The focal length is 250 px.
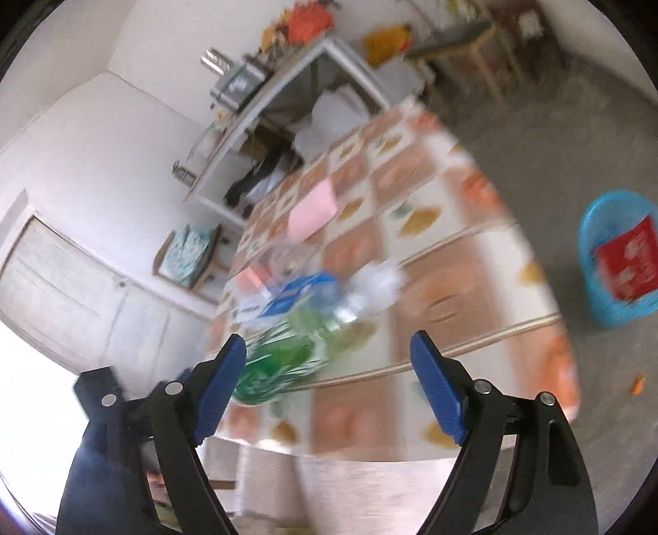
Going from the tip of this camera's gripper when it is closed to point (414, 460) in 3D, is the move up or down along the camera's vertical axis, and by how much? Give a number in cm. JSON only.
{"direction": "down", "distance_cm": 10.2}

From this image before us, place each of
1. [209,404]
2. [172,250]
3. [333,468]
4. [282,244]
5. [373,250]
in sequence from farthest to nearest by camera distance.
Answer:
[172,250] > [282,244] > [373,250] > [333,468] > [209,404]

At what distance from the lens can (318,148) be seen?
141.2 centimetres

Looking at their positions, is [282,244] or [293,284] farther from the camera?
[282,244]

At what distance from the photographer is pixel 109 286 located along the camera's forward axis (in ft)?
4.529

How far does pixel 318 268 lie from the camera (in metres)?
0.355

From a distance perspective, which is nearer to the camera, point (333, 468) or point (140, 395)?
point (333, 468)

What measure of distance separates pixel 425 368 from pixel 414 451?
108 mm

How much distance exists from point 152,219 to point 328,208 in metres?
1.859

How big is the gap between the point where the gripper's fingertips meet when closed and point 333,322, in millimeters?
78

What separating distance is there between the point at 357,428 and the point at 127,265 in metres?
1.952

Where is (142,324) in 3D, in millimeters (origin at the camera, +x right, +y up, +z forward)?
(-1387, -394, 1507)

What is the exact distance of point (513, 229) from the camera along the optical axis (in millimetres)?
183

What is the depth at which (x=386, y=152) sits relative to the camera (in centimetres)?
37.5

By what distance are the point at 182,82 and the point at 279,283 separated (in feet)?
8.966

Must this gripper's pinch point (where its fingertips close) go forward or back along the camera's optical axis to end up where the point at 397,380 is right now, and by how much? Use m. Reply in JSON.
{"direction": "forward", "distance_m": 0.057}

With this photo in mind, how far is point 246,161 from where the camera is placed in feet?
6.668

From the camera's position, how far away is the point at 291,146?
4.437 feet

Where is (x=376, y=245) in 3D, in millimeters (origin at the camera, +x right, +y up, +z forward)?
(58, 31, 289)

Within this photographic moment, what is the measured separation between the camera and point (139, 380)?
1.326 meters

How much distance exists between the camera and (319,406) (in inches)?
9.03

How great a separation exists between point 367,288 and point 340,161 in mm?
378

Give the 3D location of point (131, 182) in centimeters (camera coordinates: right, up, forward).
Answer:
(-160.7, 73.6, 152.3)

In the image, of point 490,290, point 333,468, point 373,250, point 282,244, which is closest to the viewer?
point 490,290

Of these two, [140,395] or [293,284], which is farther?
[140,395]

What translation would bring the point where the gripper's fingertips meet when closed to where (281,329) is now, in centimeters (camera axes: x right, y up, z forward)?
(-4.2, -1.6, 9.5)

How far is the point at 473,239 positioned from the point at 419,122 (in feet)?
0.892
